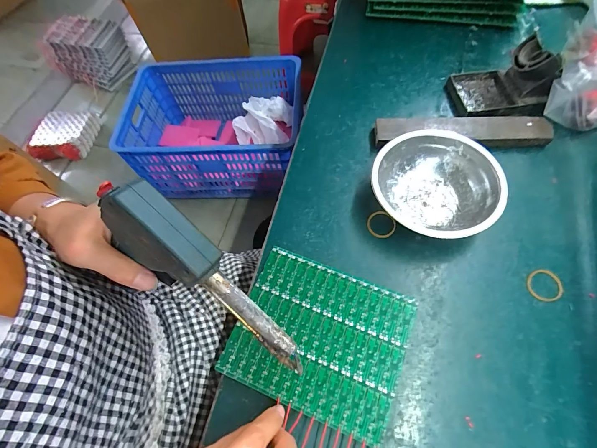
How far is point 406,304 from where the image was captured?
285mm

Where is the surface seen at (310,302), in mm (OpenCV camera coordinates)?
(12, 75, 292)

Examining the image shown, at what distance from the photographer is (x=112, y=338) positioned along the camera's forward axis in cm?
26.3

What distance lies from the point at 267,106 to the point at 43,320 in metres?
1.033

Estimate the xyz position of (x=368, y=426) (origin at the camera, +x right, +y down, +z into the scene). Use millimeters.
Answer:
(56, 163, 246)

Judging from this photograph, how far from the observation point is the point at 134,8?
118.2 centimetres

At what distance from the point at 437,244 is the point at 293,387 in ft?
0.659

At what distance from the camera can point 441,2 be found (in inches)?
17.96

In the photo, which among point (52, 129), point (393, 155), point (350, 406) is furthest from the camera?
point (52, 129)

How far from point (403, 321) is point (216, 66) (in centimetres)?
110.4

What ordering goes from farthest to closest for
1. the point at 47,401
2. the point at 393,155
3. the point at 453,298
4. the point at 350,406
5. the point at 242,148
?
the point at 242,148, the point at 393,155, the point at 453,298, the point at 350,406, the point at 47,401

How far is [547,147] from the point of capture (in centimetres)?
36.6

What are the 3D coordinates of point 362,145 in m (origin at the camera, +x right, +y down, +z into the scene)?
(0.079, -0.098, 0.381)

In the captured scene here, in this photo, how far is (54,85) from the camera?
1467 millimetres

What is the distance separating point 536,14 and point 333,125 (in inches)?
14.79

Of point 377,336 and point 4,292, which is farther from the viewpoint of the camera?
point 377,336

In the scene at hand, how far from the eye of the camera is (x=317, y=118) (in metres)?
0.403

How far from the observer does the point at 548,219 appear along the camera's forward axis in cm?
32.4

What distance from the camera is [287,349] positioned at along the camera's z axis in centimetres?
22.1

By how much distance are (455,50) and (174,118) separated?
109.4 cm

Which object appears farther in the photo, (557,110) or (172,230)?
(557,110)

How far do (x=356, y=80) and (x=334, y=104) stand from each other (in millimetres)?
51

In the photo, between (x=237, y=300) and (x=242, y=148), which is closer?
(x=237, y=300)
